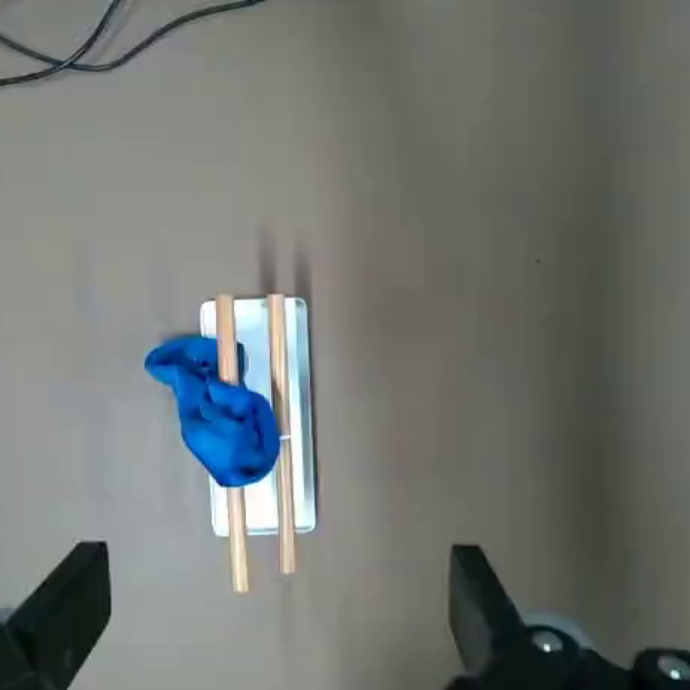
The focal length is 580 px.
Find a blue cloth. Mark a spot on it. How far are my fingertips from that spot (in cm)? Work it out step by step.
Where the fingertips would meet: at (283, 553), depth ≈ 15.6 cm
Blue cloth: at (230, 428), depth ≈ 43.9 cm
Forward = object depth - fingertip depth = 43.9 - 15.6 = 28.3 cm
Right of the fingertips ≈ -5.5 cm
Down from the fingertips ≈ -0.3 cm
Straight-line distance = sqrt(forward^2 + right^2 + down^2) = sqrt(28.3^2 + (-5.5)^2 + (-0.3)^2) = 28.8 cm
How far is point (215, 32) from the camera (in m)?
0.560
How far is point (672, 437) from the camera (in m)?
0.609
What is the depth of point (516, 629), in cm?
10.2
